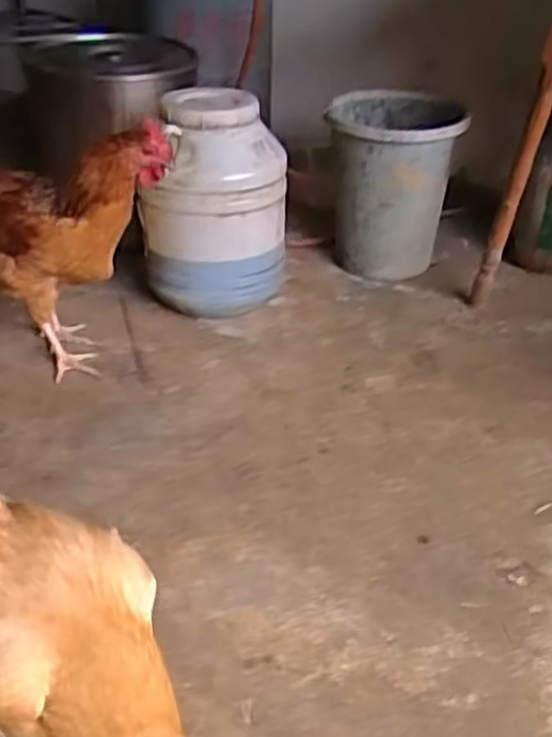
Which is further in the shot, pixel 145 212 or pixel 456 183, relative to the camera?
pixel 456 183

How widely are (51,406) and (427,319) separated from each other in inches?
26.34

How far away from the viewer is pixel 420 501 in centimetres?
100.1

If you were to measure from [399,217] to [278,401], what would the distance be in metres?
0.476

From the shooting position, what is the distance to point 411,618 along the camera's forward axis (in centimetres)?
84.5

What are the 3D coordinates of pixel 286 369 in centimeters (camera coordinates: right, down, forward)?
(1.8, 0.1, 126.4)

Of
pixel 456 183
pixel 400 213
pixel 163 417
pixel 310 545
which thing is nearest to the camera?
pixel 310 545

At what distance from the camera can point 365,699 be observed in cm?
76.6

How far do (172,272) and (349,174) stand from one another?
381 mm

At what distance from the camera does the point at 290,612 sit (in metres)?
0.851

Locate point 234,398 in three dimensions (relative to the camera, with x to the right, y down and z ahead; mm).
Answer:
(-64, 47, 1196)

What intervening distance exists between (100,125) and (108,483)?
0.757 meters

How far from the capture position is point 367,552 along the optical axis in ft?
3.022

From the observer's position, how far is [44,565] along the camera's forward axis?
57.1 cm

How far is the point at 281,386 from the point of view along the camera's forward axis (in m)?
1.224

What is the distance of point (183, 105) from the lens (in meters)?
1.272

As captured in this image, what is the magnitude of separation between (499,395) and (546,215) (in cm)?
48.7

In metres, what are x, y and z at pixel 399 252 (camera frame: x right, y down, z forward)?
(0.239, -0.223, 1.502)

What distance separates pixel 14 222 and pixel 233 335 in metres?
0.405

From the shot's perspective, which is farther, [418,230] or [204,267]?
[418,230]

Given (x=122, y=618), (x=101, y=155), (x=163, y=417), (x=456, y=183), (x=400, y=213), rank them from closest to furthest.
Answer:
(x=122, y=618), (x=101, y=155), (x=163, y=417), (x=400, y=213), (x=456, y=183)

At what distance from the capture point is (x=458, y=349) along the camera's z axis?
131.3cm

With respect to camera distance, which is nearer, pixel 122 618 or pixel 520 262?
pixel 122 618
